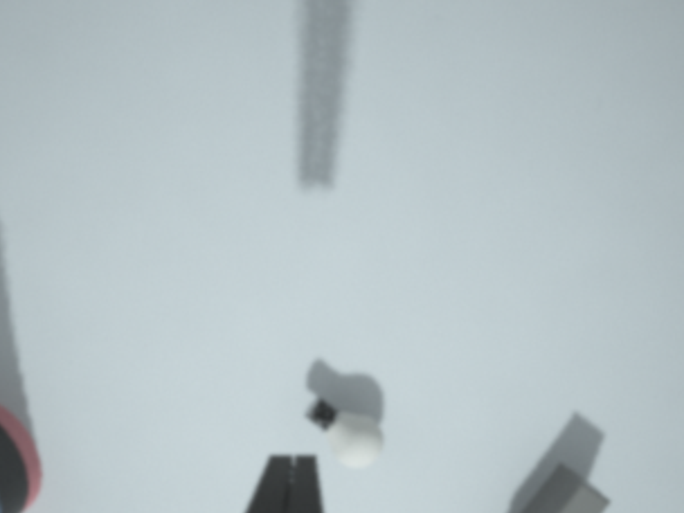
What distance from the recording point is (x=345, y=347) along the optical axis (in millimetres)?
245

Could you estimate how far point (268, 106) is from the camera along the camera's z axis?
24.1cm

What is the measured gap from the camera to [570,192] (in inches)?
9.70

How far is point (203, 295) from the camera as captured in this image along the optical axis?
9.53 inches

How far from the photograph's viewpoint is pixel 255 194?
0.794ft

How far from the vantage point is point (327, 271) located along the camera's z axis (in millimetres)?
244

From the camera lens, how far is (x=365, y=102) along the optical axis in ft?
0.80

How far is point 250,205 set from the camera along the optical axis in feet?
0.79
